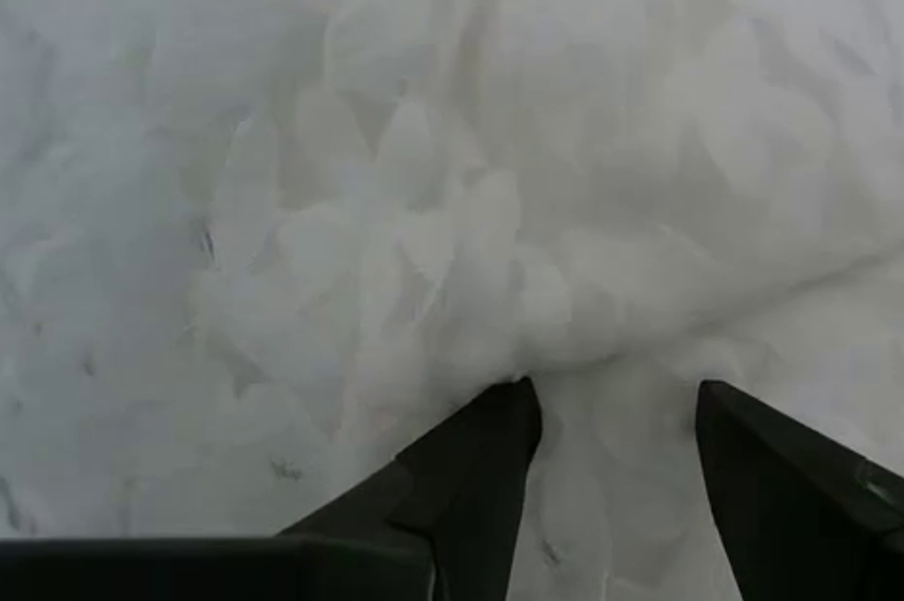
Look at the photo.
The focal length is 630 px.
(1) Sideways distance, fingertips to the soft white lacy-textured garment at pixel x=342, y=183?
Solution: 0.044 m left
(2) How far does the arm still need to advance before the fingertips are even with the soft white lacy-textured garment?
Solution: 0.008 m
